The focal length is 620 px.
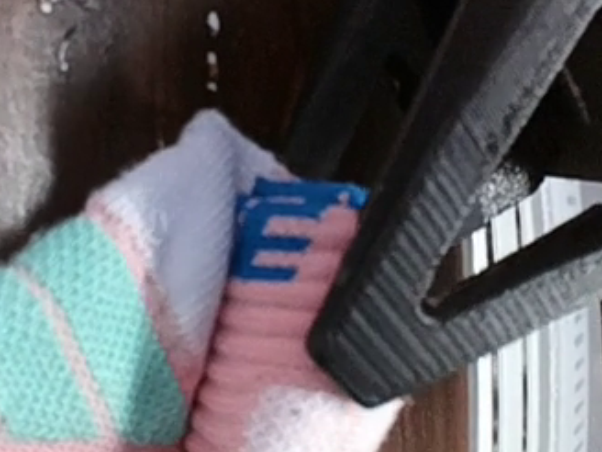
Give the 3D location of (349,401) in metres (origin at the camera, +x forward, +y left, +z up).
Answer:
(0.091, -0.007, -0.026)

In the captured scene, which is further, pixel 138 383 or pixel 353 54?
pixel 353 54

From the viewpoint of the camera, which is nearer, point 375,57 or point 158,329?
point 158,329

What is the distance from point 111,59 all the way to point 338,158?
0.153ft

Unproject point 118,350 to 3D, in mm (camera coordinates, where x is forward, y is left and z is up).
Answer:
(86, 26, -18)

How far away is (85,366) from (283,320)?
3.0 centimetres

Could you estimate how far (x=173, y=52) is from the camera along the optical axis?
11.0 centimetres

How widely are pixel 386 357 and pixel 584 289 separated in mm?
33

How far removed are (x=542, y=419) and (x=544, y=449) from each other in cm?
1.4

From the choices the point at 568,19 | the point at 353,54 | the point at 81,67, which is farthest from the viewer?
the point at 353,54

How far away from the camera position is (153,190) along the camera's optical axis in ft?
0.30

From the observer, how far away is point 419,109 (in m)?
0.08

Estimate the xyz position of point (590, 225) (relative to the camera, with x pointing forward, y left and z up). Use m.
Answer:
(0.093, -0.047, 0.000)

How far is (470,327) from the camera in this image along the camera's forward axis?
86 millimetres

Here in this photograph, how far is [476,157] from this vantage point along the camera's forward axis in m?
0.08

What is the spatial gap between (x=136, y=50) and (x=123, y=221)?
0.04 meters

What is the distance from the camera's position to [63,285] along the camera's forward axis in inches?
3.16

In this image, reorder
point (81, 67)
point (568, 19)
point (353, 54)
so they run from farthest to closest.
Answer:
point (353, 54), point (81, 67), point (568, 19)

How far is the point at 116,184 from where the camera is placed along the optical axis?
0.09m

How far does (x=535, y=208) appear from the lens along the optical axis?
24.2 centimetres

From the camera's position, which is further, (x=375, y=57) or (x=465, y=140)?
(x=375, y=57)

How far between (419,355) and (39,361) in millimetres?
53

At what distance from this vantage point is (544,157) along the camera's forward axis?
5.41 inches
